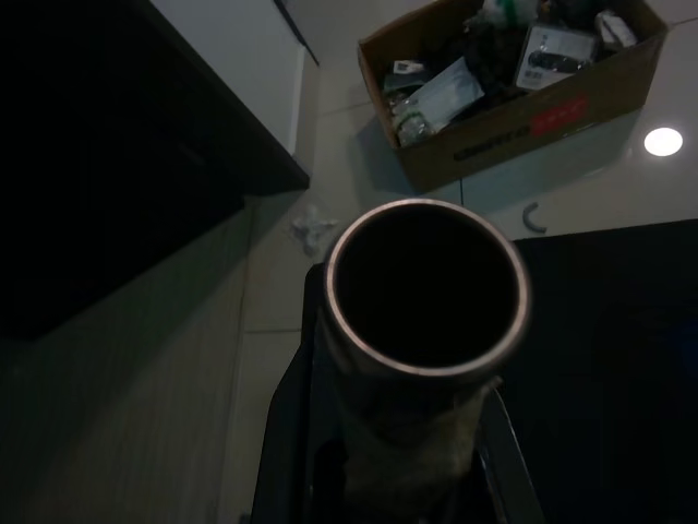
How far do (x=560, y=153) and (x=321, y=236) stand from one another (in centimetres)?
52.2

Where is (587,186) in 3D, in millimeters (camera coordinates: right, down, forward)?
(444, -147, 806)

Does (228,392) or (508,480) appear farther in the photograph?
(228,392)

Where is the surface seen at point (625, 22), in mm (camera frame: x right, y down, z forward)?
(469, -411, 731)

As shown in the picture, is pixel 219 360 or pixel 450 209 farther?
pixel 219 360

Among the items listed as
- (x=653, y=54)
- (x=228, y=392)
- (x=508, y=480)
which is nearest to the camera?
(x=508, y=480)

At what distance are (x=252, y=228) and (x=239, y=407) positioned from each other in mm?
424

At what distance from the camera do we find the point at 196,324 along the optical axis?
1.065 meters

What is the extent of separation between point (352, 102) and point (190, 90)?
0.434 m

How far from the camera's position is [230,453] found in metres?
0.923

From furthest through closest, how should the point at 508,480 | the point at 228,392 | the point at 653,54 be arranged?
the point at 228,392, the point at 653,54, the point at 508,480

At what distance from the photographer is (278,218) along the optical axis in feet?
3.502

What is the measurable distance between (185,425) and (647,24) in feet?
3.822

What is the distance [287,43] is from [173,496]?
1.062 metres

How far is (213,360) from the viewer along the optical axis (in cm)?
101.2

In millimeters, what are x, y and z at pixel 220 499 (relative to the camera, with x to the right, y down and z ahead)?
(-263, 484, 900)

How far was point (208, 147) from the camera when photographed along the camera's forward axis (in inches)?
36.95

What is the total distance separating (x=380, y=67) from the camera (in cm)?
95.5

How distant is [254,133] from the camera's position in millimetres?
892

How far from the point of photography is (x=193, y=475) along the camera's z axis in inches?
37.03

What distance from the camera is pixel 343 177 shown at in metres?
1.032

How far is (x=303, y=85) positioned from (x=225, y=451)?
869 millimetres
